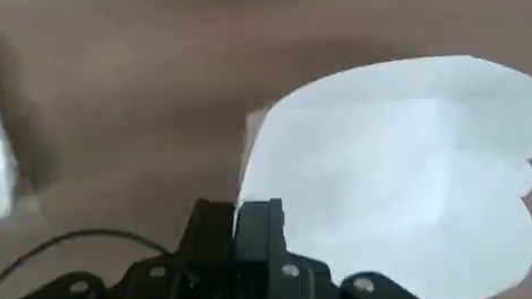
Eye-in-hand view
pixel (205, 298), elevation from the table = 7.4 inches.
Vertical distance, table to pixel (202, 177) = 0.0 inches.
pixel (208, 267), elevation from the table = 7.3 inches.
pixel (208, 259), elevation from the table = 7.3 inches.
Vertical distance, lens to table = 10.9 inches.
